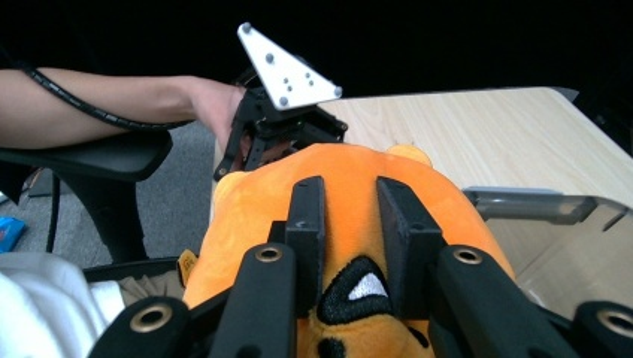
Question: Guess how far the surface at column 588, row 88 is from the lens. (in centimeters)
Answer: Approximately 136.1 cm.

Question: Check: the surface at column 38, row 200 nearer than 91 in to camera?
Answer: Yes

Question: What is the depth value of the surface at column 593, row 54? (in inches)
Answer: Close to 52.1 in.

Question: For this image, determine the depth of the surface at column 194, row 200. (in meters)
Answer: Roughly 1.192 m.

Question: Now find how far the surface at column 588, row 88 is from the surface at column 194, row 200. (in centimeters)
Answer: approx 167.2 cm

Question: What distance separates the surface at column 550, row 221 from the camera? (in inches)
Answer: The depth is 10.6 in.

